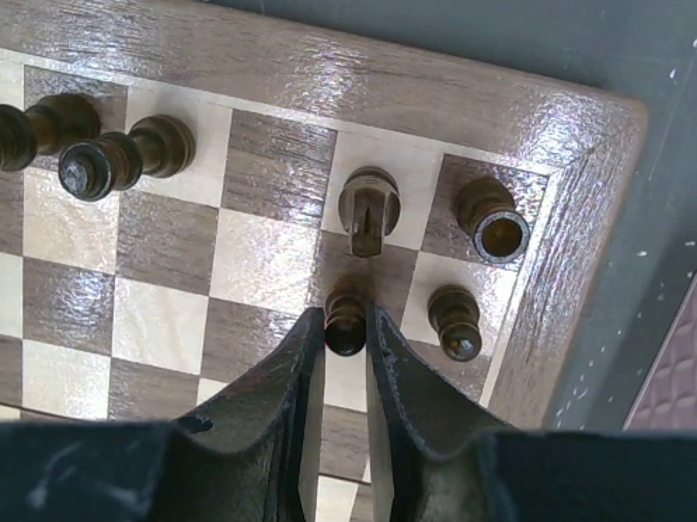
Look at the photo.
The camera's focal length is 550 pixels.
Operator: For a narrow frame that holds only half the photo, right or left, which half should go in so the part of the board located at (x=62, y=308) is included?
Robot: Left
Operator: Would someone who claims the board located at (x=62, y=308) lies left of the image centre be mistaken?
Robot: No
